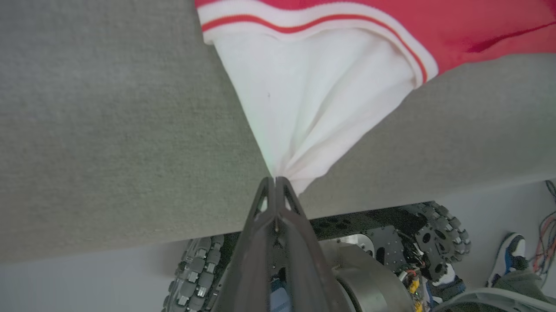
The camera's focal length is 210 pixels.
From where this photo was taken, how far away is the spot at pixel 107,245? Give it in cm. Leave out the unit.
14.5

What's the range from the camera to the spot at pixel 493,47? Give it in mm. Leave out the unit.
157

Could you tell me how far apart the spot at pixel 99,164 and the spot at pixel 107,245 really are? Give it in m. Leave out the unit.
0.060

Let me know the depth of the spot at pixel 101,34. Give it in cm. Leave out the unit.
11.8

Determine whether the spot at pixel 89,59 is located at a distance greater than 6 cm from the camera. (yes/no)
Yes

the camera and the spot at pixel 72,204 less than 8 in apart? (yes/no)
Yes

